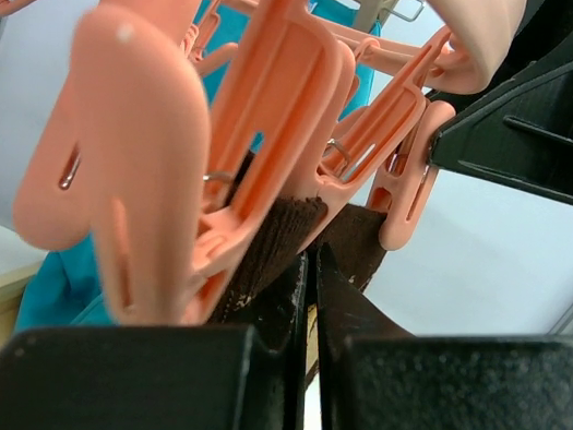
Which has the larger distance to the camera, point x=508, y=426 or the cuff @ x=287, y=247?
cuff @ x=287, y=247
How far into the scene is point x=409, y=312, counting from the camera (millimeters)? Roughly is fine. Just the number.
734
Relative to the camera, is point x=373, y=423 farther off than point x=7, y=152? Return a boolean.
false
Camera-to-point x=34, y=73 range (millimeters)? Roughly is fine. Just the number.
617
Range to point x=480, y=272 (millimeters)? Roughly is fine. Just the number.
704
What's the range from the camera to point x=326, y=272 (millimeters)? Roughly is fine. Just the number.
115
